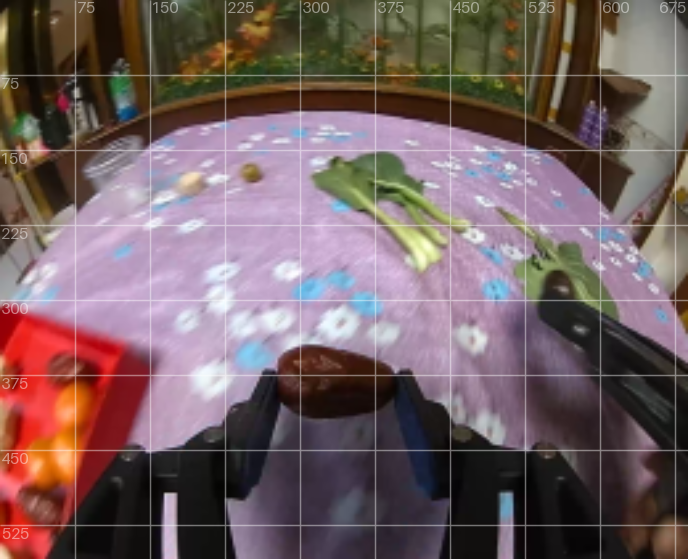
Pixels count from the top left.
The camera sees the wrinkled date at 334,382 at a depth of 10.0 cm.
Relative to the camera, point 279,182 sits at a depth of 32.2 cm.
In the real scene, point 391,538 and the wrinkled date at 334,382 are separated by 9.0 cm, point to point.
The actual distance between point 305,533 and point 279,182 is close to 32.6 cm.
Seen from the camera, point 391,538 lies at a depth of 9.9 cm.
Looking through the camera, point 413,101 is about 100.1 cm away.
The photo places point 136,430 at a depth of 12.7 cm.
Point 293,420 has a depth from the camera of 14.3 cm.
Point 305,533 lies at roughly 10.0 cm from the camera.
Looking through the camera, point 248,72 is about 95.7 cm away.
